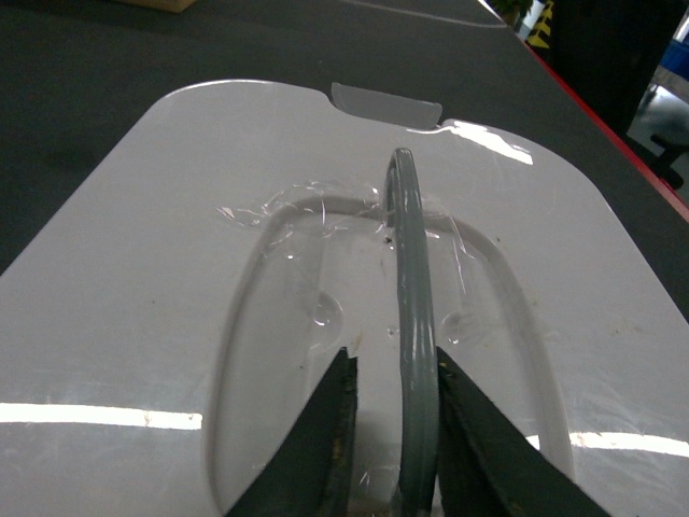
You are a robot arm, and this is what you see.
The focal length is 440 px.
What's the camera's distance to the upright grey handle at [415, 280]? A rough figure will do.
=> 96 millimetres
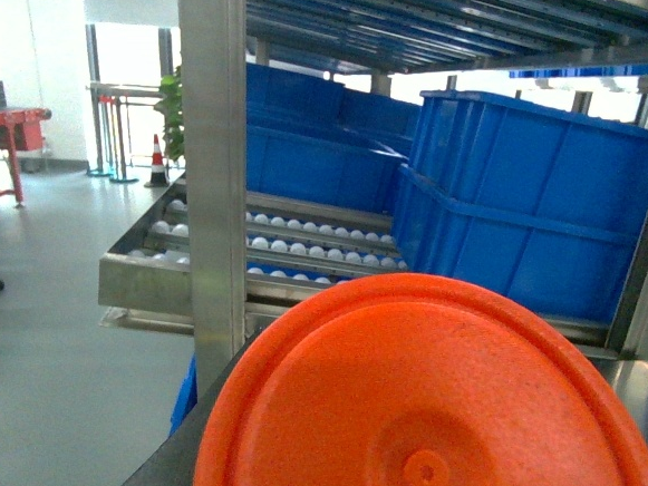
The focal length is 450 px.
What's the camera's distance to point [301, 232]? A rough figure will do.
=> 971 millimetres
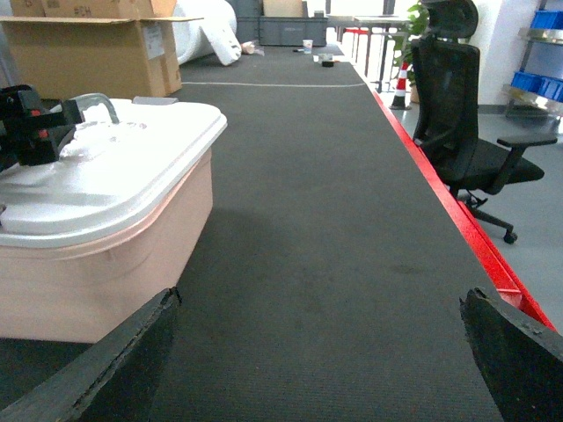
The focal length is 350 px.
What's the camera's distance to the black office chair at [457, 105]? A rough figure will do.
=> 1473 millimetres
